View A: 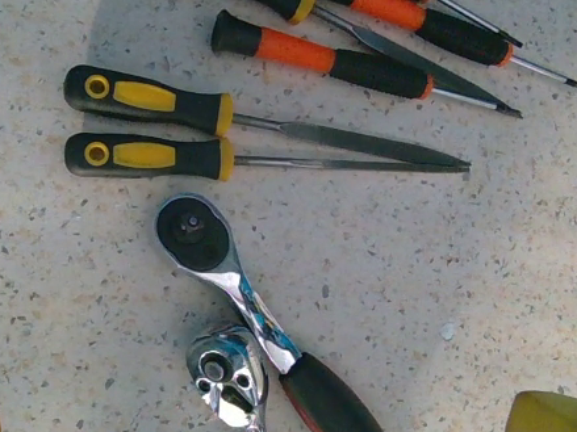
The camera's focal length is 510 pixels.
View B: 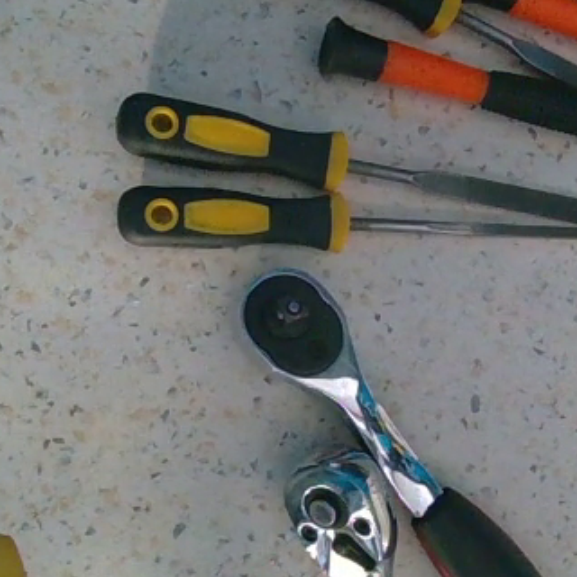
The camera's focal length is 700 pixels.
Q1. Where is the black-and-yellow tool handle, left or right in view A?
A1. left

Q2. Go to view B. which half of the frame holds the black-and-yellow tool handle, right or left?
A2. left

